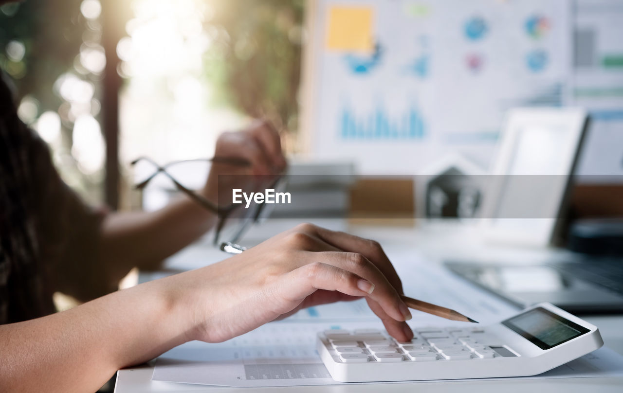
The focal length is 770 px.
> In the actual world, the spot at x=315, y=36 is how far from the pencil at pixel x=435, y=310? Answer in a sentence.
They're about 812 mm apart.
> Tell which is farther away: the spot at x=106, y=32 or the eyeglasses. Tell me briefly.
The spot at x=106, y=32, I'd say.
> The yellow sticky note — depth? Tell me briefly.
Depth: 1253 mm.
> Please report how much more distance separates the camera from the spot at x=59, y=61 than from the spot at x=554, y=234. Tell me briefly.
Approximately 468 mm.
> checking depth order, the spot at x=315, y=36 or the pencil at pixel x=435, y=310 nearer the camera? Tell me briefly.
The pencil at pixel x=435, y=310, it seems.
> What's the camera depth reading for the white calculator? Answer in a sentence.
I'd estimate 503 mm.
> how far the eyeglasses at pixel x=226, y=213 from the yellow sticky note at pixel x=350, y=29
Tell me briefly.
roughly 606 mm
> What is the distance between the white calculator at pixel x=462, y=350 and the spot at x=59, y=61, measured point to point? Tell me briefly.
Just about 1190 mm.
